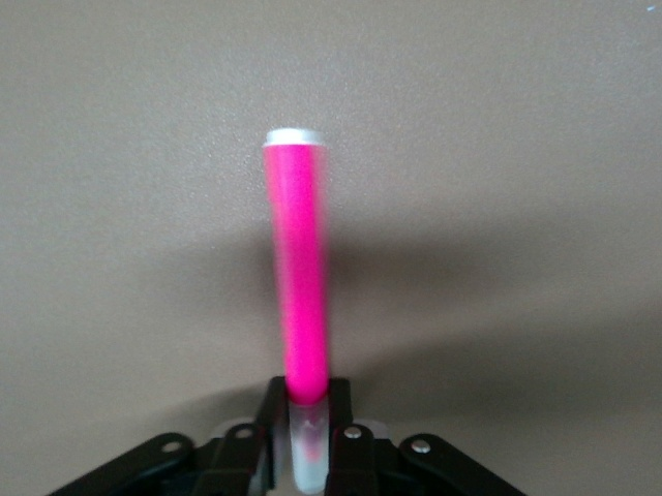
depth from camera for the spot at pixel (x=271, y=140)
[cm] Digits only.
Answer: 13.7
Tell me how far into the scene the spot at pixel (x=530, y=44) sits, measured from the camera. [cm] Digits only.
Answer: 13.4
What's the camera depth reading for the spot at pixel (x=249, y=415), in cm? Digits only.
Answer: 15.2
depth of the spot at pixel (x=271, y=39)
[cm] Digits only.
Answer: 13.2
